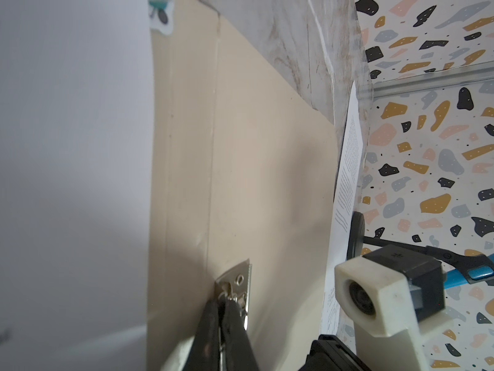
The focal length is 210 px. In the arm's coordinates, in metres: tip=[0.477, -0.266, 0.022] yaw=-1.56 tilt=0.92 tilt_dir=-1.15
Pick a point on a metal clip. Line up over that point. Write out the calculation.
Metal clip: pixel (240, 282)
Going straight down, the gripper lands at: (211, 308)
Error right in the picture ≈ 0.021 m
Error up in the picture ≈ 0.004 m
Picture right, in the arm's axes = (cos(yaw), sin(yaw)) = (cos(-1.56), sin(-1.56)) = (0.011, -1.000)
Picture up, in the arm's axes = (-sin(yaw), cos(yaw)) = (1.000, 0.011)
Move = error right * picture right + error up * picture up = 0.021 * (0.011, -1.000) + 0.004 * (1.000, 0.011) = (0.004, -0.021) m
Goal = tip + move = (0.477, -0.266) + (0.004, -0.021) = (0.481, -0.287) m
Length of the move = sqrt(0.004^2 + (-0.021)^2) = 0.021 m
Lined up before moving (within 0.02 m)? 0.021 >= 0.02, so no
